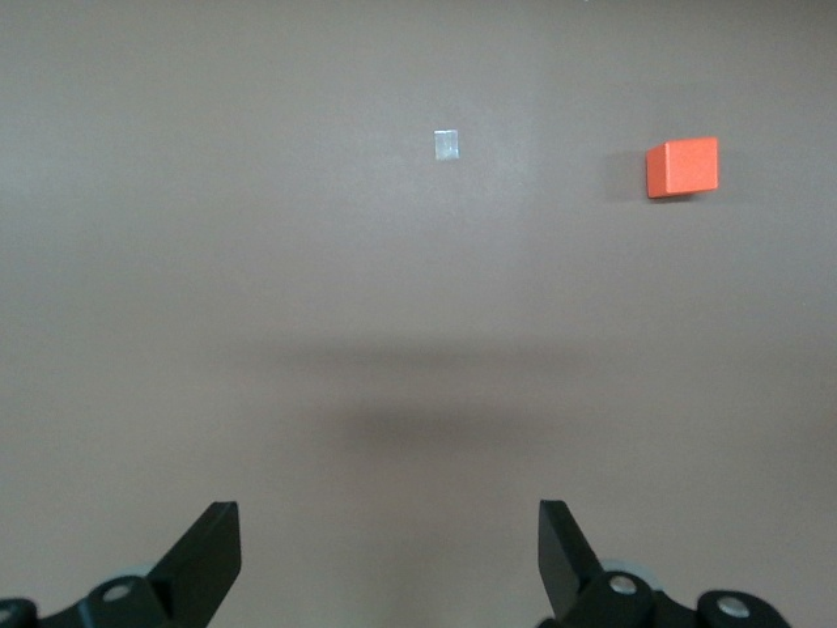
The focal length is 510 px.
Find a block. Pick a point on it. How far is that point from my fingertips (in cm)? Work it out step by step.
Where the fingertips would meet: at (390, 511), depth ≈ 16.4 cm
Block: at (682, 164), depth ≈ 48.8 cm
Ahead = object depth − fingertip depth = 48.8 − 16.4 = 32.4 cm
Right of the fingertips ≈ 26.2 cm
Down from the fingertips ≈ -21.3 cm
Distance = √(ahead² + right² + down²) = √(32.4² + 26.2² + (-21.3)²) = 46.8 cm
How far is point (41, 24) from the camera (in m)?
0.532
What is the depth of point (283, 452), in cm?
59.2
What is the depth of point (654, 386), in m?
0.564
